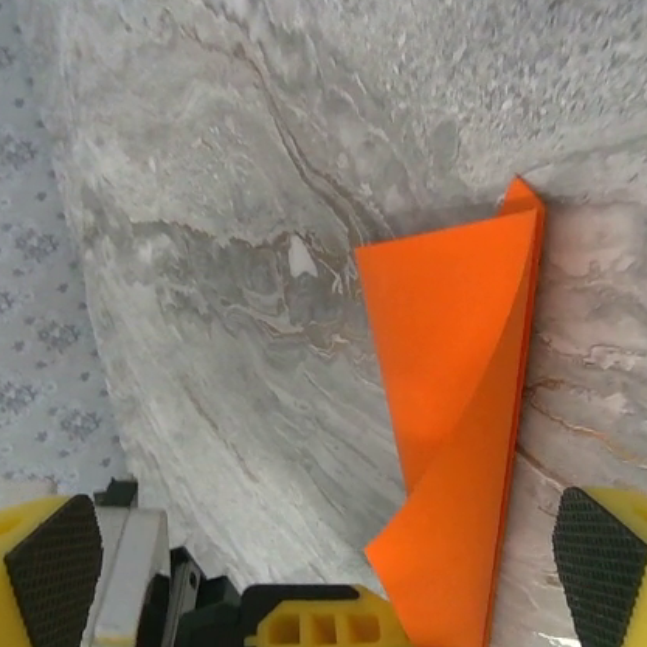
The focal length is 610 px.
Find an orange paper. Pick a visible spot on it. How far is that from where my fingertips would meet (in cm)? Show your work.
Where the fingertips would meet: at (327, 520), depth: about 9.3 cm
Orange paper: at (450, 290), depth: about 17.0 cm
Forward = object depth - fingertip depth = 17.0 - 9.3 = 7.7 cm
Right of the fingertips: about 3.6 cm
Down from the fingertips: about -3.5 cm
Total distance = sqrt(forward^2 + right^2 + down^2) = sqrt(7.7^2 + 3.6^2 + (-3.5)^2) = 9.2 cm
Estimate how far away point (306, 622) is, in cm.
19.2
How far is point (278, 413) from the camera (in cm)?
30.6
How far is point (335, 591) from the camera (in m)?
0.201
